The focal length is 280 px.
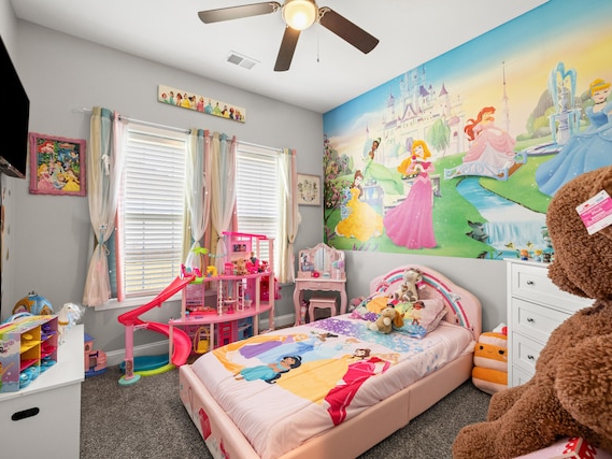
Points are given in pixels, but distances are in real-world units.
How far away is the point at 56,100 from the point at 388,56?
331cm

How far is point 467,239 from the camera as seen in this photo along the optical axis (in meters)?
2.92

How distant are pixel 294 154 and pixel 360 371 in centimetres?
306

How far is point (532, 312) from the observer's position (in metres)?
2.03

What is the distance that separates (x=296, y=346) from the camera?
227cm

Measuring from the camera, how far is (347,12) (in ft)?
7.94

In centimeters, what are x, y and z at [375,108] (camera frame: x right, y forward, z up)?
(91, 377, 160)

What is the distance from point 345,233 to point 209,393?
2.87m

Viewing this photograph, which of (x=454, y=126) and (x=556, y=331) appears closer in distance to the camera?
(x=556, y=331)

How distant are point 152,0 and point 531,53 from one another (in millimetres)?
3199

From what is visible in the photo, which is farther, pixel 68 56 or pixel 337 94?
pixel 337 94

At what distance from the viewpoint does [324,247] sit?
13.4 ft

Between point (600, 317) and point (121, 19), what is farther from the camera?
point (121, 19)

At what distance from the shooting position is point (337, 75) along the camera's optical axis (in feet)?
11.2

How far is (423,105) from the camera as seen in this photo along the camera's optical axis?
3.27 metres

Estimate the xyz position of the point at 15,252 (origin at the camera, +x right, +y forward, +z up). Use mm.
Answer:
(-2558, 2407, -200)

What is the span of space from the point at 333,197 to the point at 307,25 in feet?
8.78

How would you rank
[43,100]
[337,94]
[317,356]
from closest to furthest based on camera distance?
[317,356] → [43,100] → [337,94]

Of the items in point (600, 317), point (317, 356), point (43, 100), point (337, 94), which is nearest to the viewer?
point (600, 317)

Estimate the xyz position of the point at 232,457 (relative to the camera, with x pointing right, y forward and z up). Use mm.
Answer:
(-361, 1375, -1115)

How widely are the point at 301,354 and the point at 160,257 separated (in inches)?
77.5

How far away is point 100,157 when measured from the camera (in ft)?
8.92

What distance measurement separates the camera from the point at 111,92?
9.33ft
